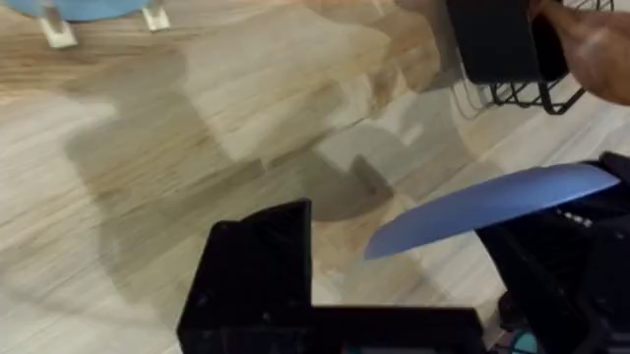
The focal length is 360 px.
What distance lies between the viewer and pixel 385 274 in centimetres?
44.4

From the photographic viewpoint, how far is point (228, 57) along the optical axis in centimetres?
32.1

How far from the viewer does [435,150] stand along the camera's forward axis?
1.510 feet

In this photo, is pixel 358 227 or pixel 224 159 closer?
pixel 224 159

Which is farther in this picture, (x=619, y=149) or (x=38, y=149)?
(x=619, y=149)

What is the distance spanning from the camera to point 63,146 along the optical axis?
27.1cm

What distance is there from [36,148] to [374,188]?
0.32 m

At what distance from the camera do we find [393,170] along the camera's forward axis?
0.43 metres

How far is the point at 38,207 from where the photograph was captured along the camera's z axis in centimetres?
26.8

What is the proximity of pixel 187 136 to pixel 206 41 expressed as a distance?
0.08 m

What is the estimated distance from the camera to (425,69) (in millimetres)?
435

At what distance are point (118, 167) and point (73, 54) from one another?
0.09 m

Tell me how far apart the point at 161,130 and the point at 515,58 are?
346 millimetres

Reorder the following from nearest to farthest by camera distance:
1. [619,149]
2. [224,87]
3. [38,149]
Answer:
[38,149] → [224,87] → [619,149]

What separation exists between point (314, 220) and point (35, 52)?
0.27 metres

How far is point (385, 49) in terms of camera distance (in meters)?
0.40

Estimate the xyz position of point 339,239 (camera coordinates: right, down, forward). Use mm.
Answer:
(31, 64, 404)

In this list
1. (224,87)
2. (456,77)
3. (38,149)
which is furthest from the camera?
(456,77)

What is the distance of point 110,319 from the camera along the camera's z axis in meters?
0.30

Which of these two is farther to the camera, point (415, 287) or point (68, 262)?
point (415, 287)

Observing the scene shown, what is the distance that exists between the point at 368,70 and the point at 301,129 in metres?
0.10

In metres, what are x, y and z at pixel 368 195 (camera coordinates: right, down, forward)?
(0.066, 0.015, 0.417)

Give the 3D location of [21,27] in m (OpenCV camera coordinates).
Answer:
(-0.202, -0.108, 0.251)
